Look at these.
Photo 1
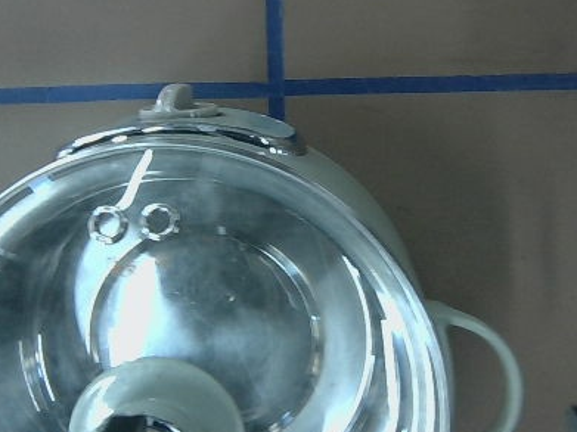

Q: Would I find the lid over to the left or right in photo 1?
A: Left
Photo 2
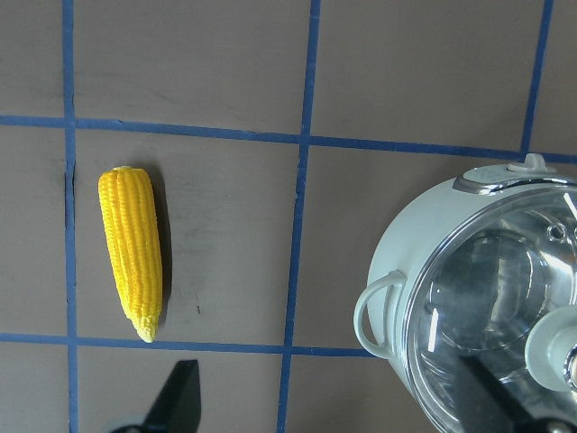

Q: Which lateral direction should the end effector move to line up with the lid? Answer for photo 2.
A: Right
